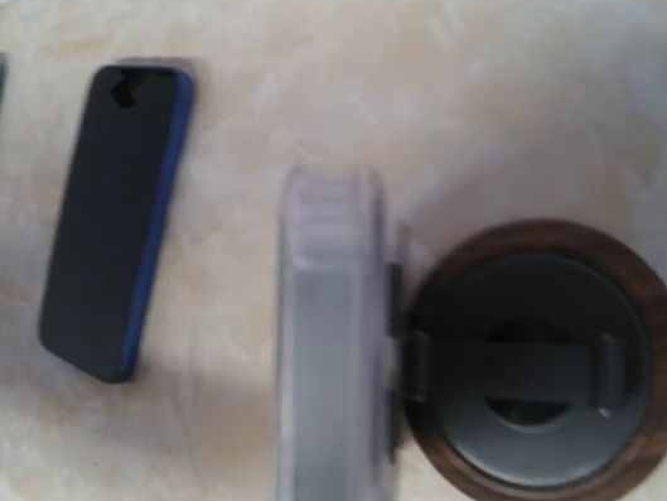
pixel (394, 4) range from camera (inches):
9.4
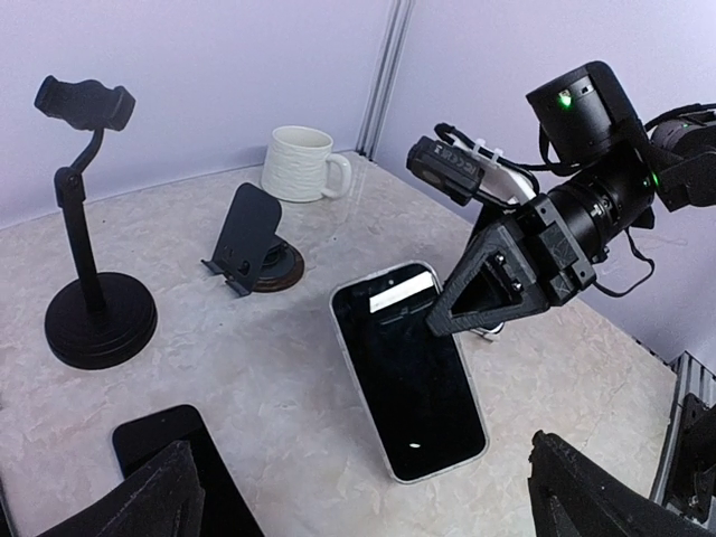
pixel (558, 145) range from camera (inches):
9.9
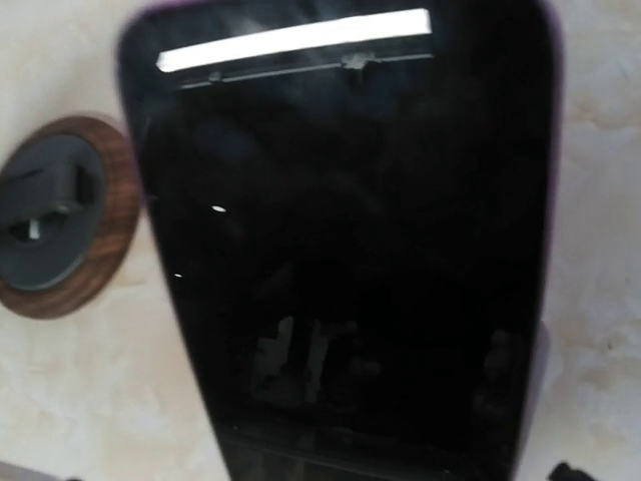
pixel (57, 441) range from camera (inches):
7.4
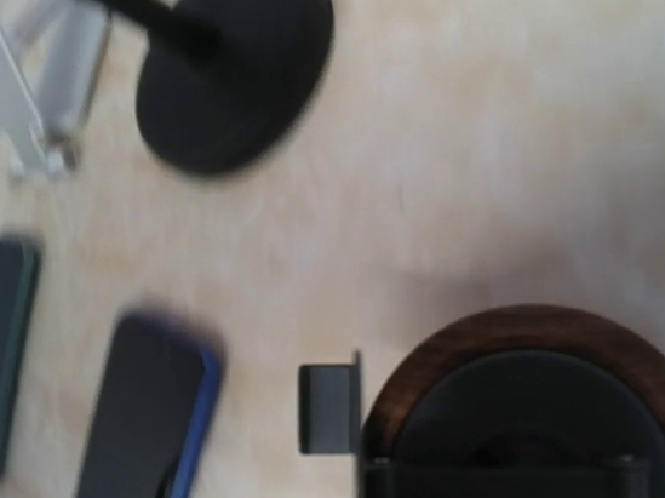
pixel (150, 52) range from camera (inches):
11.8
